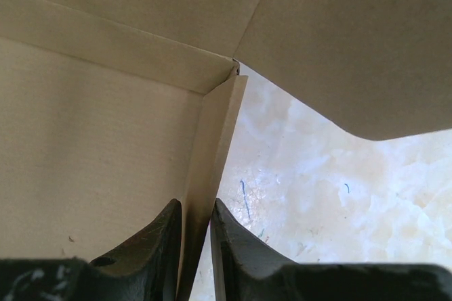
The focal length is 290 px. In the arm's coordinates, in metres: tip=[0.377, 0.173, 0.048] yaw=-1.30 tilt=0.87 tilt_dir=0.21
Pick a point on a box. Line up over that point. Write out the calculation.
Box: at (80, 91)
Where the gripper would land: (196, 204)
Offset right in the image ~ -0.064 m
Offset up in the image ~ 0.061 m
Image right, in the arm's axes = (cos(yaw), sin(yaw)) = (cos(-1.30), sin(-1.30)) = (0.267, -0.964)
Image up, in the arm's axes = (-sin(yaw), cos(yaw)) = (0.964, 0.267)
Move = offset right * image right + offset up * image up = -0.064 * (0.267, -0.964) + 0.061 * (0.964, 0.267) = (0.042, 0.078) m
Target = tip + move = (0.377, 0.173) + (0.042, 0.078) = (0.419, 0.251) m
Length of the move = sqrt(0.042**2 + 0.078**2) = 0.089 m
Already lined up (within 0.02 m)? 0.089 >= 0.02, so no
